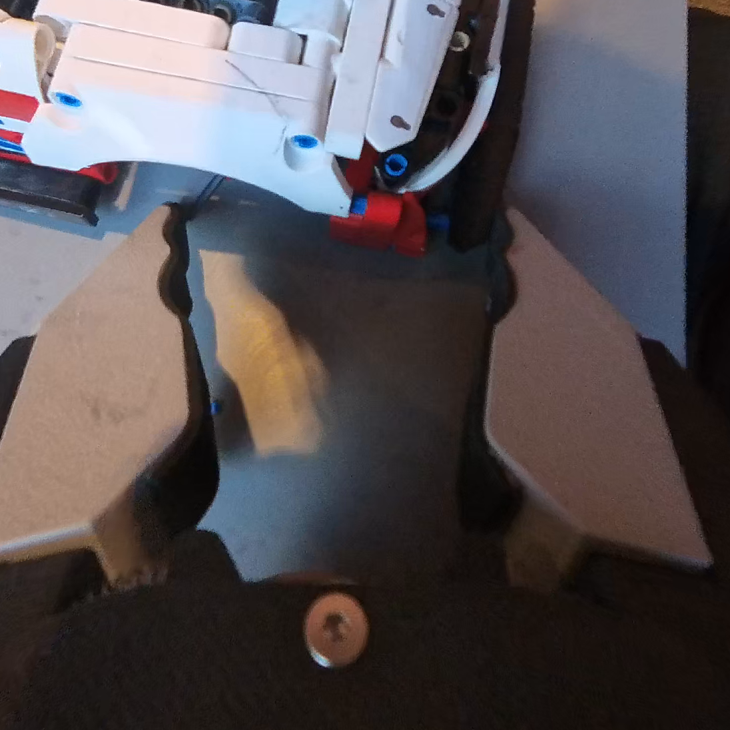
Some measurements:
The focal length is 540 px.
Operator: Say the depth of the spot at (565, 575). Report lengths in inches. Just the number.
Robot: 2.8
Operator: How far from the camera would you say the spot at (463, 444) is (inches)? Just the number.
Robot: 5.5
Operator: How much is the distance from the spot at (515, 290) to the spot at (565, 575) (inches)? Just the number.
Robot: 1.9
Operator: What is the depth value of the spot at (675, 441) (inches)? Just the number.
Robot: 3.0
Operator: The spot at (292, 342): less than 3 in from camera?
Robot: Nope
